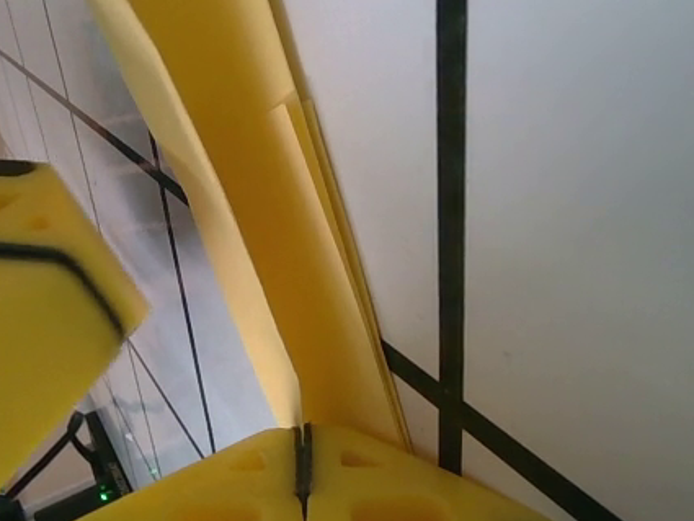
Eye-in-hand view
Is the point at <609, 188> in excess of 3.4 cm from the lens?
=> yes
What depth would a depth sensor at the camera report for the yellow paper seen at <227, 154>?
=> 8.8 cm
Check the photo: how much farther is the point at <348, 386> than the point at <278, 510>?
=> 2.3 cm
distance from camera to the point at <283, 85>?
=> 8.2 cm
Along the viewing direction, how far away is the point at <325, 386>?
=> 9.5 cm
